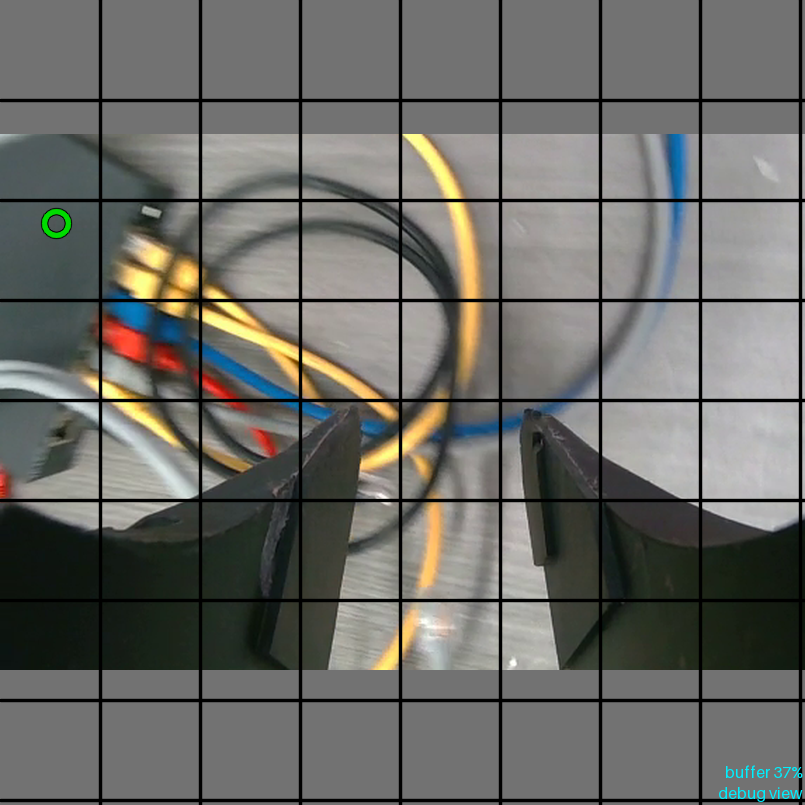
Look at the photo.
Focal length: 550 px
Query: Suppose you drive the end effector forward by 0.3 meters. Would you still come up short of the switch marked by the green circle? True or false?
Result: false
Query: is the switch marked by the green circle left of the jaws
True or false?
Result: true
